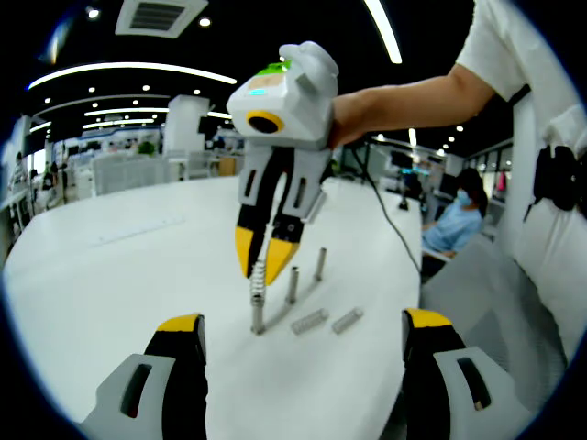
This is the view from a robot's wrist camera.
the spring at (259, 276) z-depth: 17.3cm
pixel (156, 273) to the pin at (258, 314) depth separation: 6.1cm
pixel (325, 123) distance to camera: 13.1cm
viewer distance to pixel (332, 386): 14.4cm
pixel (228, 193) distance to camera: 80.0cm
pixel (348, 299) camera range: 28.4cm
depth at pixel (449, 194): 247.3cm
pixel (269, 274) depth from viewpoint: 16.6cm
